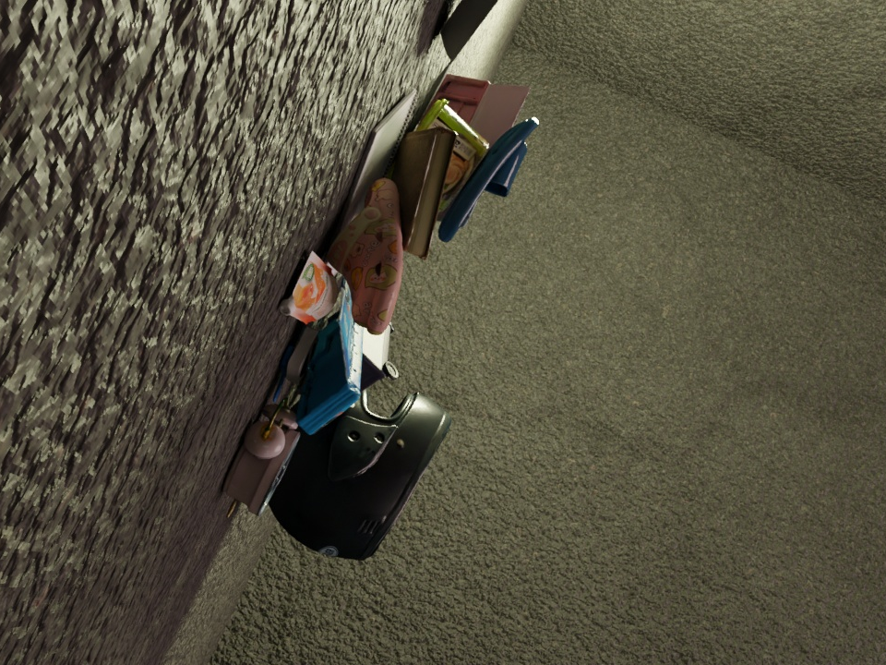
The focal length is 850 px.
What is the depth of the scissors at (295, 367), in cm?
110.2
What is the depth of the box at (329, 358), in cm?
113.3
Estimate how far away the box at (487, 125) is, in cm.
129.6
